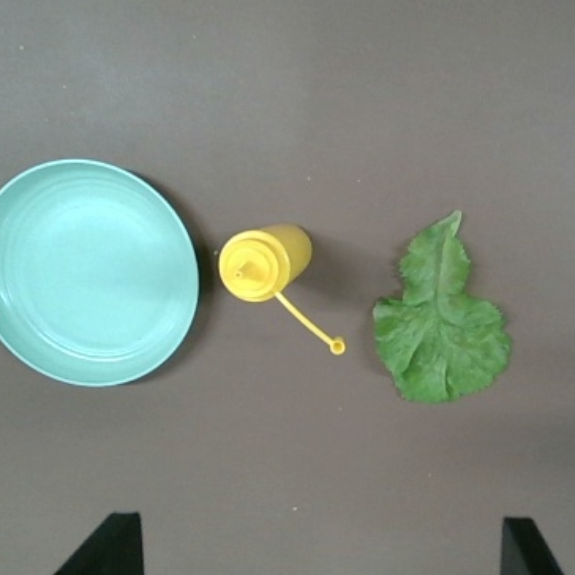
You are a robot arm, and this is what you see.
A guess about which side of the green lettuce leaf the yellow squeeze bottle at <261, 261> is on turned out incorrect. Which side was guessed, right or left? -> Right
One person says the yellow squeeze bottle at <261, 261> is left of the green lettuce leaf in the camera view; another says right. Which word did the mistaken person use: right or left? -> Right
